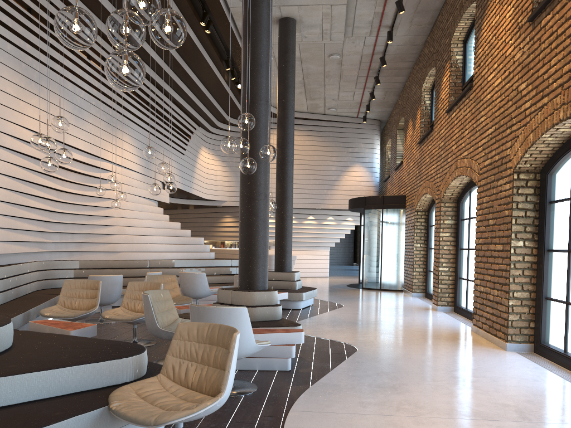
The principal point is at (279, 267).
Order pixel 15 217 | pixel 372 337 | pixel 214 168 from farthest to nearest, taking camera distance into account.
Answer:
pixel 214 168
pixel 15 217
pixel 372 337

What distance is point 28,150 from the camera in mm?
7168

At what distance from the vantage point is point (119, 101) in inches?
398

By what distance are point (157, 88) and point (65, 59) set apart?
4.68 m

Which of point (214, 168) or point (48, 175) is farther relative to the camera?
point (214, 168)

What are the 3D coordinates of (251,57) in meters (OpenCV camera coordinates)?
(-0.34, -2.53, 5.93)

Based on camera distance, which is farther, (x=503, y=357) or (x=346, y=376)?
(x=503, y=357)

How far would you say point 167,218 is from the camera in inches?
476

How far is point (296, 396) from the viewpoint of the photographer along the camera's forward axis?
4134 mm

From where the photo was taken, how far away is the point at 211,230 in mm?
19650

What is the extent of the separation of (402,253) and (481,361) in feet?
29.1

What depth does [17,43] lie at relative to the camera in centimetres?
676

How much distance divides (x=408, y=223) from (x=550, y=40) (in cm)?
862

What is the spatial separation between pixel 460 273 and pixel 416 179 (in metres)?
3.65

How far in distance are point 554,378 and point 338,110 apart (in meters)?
14.4

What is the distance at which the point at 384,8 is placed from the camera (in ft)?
32.7

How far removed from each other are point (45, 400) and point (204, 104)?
45.1 ft

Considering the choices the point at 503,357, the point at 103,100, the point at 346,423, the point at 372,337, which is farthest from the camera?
the point at 103,100

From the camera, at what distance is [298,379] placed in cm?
465

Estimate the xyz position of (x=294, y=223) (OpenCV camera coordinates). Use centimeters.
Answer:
(57, -171, 1937)

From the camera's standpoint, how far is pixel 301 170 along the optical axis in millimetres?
18412

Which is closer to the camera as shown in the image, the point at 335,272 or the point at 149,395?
the point at 149,395

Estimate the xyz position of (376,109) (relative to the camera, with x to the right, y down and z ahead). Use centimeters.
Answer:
(340, -557, 1737)
